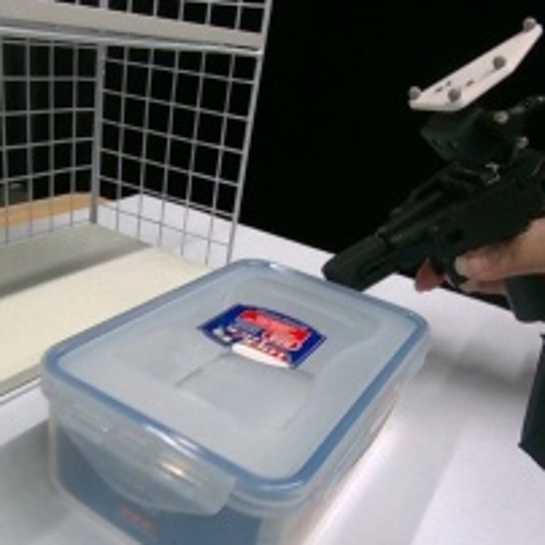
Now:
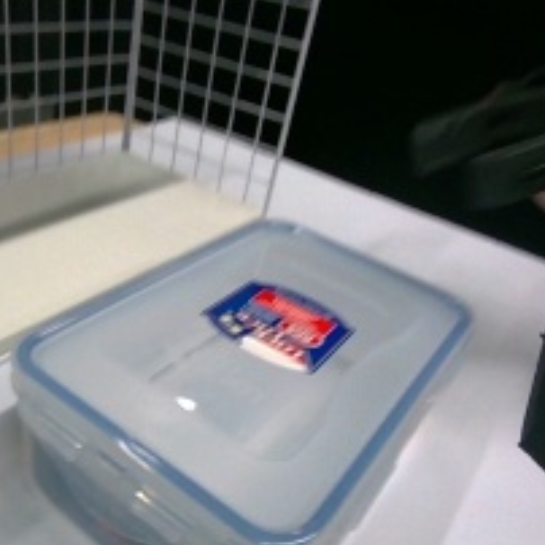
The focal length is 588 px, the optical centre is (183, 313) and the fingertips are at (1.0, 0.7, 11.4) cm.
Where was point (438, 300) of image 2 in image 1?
[396, 314]
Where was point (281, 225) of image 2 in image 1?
[259, 262]
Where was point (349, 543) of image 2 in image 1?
[332, 522]
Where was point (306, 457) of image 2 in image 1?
[294, 427]
